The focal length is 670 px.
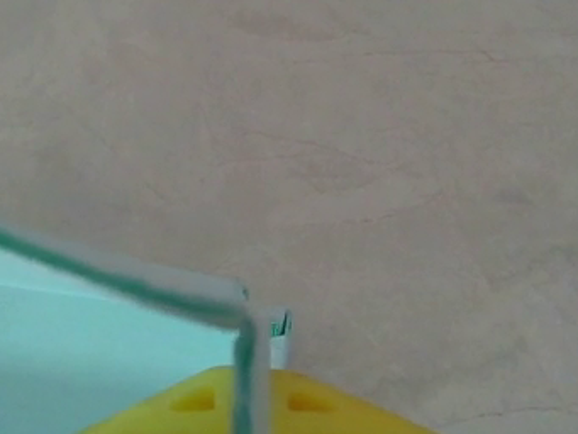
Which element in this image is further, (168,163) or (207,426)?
(168,163)

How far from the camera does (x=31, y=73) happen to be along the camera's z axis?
0.271m

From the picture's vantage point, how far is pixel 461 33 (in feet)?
0.909

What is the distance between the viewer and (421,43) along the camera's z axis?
0.276 metres

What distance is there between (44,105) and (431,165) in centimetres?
15.8

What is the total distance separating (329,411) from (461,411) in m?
0.170

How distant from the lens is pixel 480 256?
0.251m

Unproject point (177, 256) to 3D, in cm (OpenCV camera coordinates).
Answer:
(-4.2, 1.5, 25.0)

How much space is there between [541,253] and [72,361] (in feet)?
0.553

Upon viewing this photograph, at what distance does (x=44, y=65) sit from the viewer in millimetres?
272

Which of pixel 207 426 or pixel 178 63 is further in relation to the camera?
pixel 178 63

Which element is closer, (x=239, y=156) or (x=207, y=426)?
(x=207, y=426)

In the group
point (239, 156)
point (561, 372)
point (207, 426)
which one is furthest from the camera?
point (239, 156)

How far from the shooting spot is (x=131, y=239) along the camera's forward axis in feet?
0.825

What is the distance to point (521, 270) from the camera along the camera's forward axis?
0.250 metres

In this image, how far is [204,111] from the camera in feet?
0.874

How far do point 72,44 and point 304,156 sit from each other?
0.111 metres

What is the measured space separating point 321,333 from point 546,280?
8.4cm

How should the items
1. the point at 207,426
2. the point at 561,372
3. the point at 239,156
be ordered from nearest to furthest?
1. the point at 207,426
2. the point at 561,372
3. the point at 239,156

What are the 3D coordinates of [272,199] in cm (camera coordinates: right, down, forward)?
(-0.7, -0.7, 25.6)

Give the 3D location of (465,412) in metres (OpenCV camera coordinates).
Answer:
(0.059, 0.066, 0.236)

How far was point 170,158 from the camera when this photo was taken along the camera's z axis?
0.855 ft

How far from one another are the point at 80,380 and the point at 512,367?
0.145m
